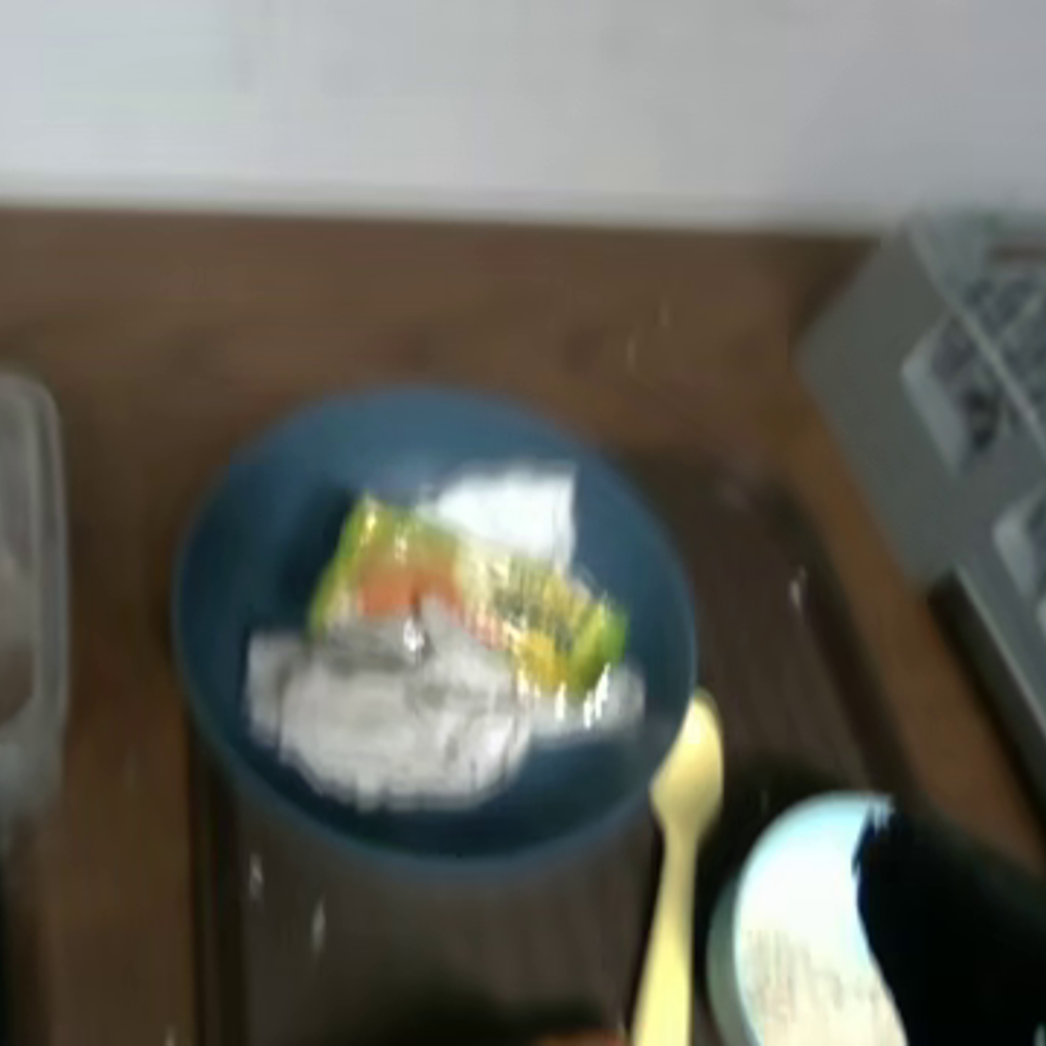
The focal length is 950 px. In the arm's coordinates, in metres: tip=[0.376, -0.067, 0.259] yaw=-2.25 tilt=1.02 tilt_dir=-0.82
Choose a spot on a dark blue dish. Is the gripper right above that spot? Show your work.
Dark blue dish: at (373, 440)
Spot straight below the gripper: (247, 1026)
Offset right in the image ≈ 0.029 m
Offset up in the image ≈ 0.222 m
Image right, in the arm's axes = (cos(yaw), sin(yaw)) = (cos(-2.25), sin(-2.25)) = (-0.628, -0.778)
Image up, in the arm's axes = (-sin(yaw), cos(yaw)) = (0.778, -0.628)
Move = offset right × image right + offset up × image up = 0.029 × (-0.628, -0.778) + 0.222 × (0.778, -0.628) = (0.155, -0.162) m
Target = tip + move = (0.376, -0.067) + (0.155, -0.162) = (0.531, -0.229) m
Distance to move = √(0.155² + (-0.162)²) = 0.224 m
Lined up (within 0.02 m)? 0.224 ≥ 0.02, so no
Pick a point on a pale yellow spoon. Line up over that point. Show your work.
Pale yellow spoon: at (690, 780)
Spot straight below the gripper: (247, 1026)
Offset right in the image ≈ 0.167 m
Offset up in the image ≈ 0.091 m
Image right, in the arm's axes = (cos(yaw), sin(yaw)) = (cos(-2.25), sin(-2.25)) = (-0.628, -0.778)
Image up, in the arm's axes = (-sin(yaw), cos(yaw)) = (0.778, -0.628)
Move = offset right × image right + offset up × image up = 0.167 × (-0.628, -0.778) + 0.091 × (0.778, -0.628) = (-0.034, -0.187) m
Target = tip + move = (0.376, -0.067) + (-0.034, -0.187) = (0.342, -0.254) m
Distance to move = √((-0.034)² + (-0.187)²) = 0.190 m
Already lined up (within 0.02 m)? 0.190 ≥ 0.02, so no
